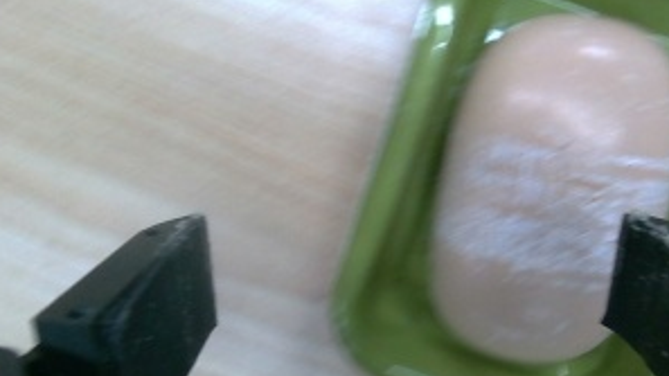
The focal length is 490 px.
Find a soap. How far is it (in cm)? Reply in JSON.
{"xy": [566, 138], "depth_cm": 11.4}
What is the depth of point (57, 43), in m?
0.153
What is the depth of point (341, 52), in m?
0.147
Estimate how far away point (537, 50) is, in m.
0.113
